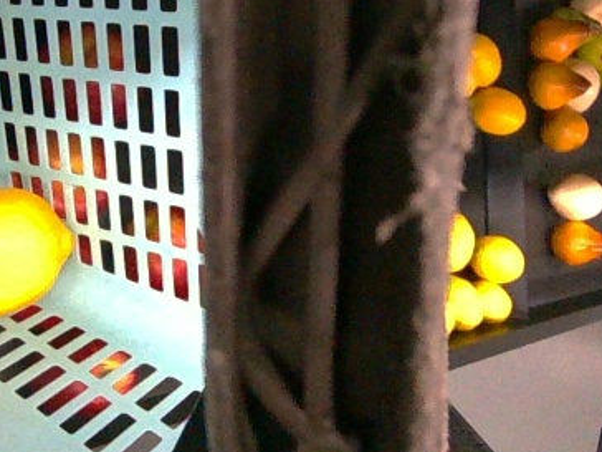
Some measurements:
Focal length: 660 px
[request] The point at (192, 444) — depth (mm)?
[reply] The camera depth at the point at (192, 444) is 71 mm.
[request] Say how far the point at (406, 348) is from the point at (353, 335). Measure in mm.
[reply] The real-world distance between the point at (406, 348) and the point at (353, 335) is approximately 5 mm.
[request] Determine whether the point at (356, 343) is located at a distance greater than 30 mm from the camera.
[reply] yes
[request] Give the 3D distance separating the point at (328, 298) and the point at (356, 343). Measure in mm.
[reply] A straight line from the point at (328, 298) to the point at (356, 343) would be 4 mm long.
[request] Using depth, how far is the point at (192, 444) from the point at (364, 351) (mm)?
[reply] Going straight from the point at (192, 444) to the point at (364, 351) covers 25 mm.
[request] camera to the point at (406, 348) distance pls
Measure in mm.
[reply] The z-distance from the camera to the point at (406, 348) is 54 mm.
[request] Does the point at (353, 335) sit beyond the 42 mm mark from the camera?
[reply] yes
